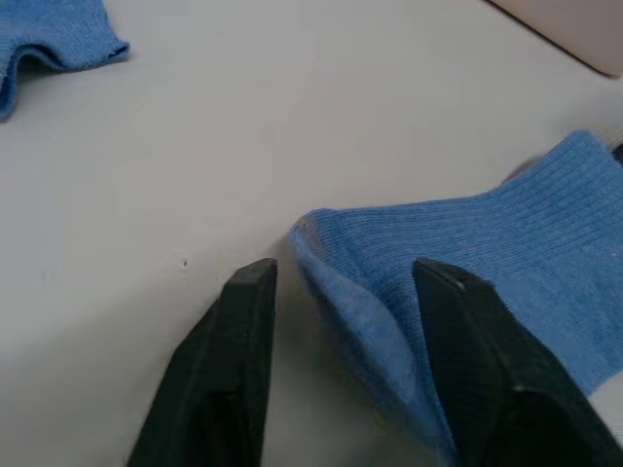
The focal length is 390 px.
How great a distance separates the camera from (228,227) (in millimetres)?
117

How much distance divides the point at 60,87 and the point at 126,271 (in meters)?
0.08

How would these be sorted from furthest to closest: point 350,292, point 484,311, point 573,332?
point 573,332 → point 350,292 → point 484,311

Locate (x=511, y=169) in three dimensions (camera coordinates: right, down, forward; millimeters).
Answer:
(97, -30, 183)

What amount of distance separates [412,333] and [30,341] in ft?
0.29

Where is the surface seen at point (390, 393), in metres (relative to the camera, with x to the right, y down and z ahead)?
(0.017, 0.034, 0.081)

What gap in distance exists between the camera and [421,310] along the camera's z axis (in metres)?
0.09

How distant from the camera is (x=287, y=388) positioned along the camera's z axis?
0.09m

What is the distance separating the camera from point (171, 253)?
10.8 centimetres

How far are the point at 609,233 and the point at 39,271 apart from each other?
18.1cm

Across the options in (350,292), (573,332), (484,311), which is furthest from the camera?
(573,332)

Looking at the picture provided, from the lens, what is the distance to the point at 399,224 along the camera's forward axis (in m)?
0.12

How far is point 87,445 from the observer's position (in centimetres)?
7.8

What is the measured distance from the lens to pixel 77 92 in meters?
0.13

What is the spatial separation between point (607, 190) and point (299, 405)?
0.14 meters

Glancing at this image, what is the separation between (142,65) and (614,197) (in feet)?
0.61

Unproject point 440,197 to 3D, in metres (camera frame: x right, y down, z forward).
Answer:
(0.053, -0.014, 0.157)

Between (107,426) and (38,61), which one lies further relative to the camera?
(38,61)

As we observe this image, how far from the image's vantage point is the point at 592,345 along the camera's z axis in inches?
4.56

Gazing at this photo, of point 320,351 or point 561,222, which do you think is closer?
point 320,351

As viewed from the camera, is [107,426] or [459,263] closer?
[107,426]

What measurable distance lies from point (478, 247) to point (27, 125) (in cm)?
14.8

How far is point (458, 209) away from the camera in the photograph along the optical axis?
0.13 m
